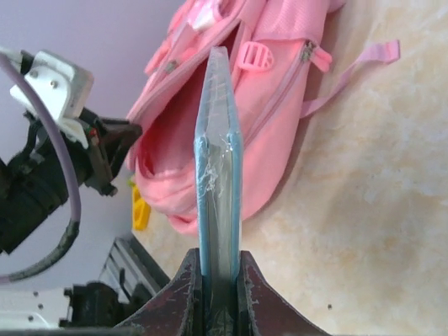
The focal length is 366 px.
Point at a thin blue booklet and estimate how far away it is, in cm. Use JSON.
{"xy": [217, 160], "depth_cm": 9.2}
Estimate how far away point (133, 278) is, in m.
0.741
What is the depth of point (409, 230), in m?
0.331
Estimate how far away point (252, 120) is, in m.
0.410
